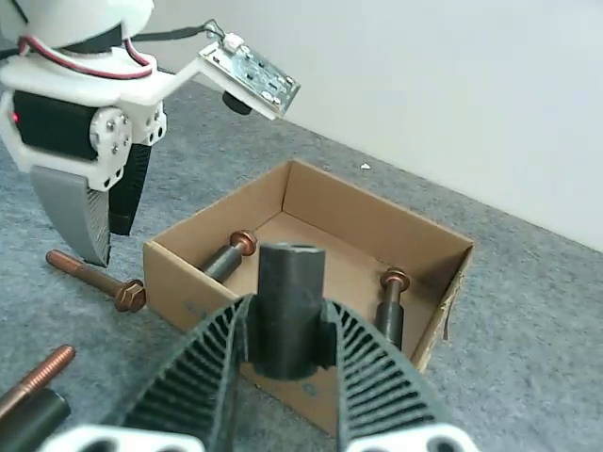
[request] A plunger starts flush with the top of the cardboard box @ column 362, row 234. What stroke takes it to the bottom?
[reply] 2 inches
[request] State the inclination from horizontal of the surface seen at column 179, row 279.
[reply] 90°
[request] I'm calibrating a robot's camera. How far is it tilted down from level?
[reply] 36°
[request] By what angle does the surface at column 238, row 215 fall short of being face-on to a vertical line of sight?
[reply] 88°
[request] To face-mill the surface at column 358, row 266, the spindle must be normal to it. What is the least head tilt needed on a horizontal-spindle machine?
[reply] 88°
